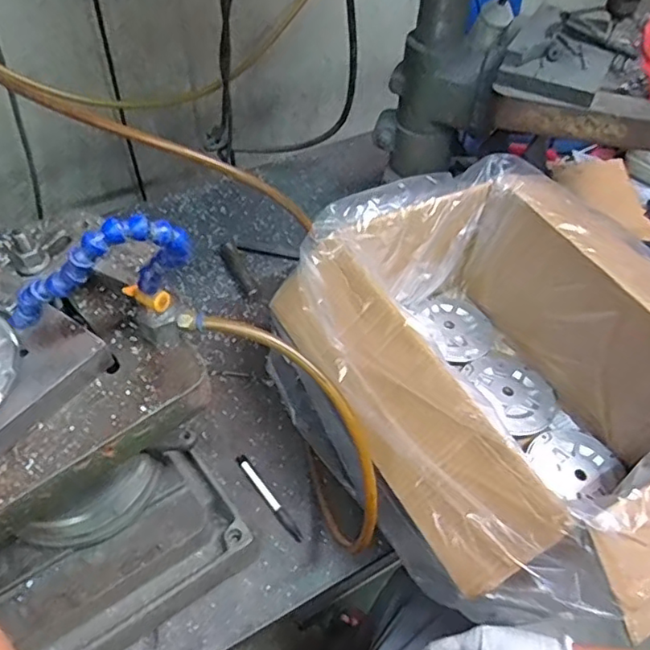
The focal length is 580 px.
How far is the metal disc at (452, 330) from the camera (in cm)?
89.8
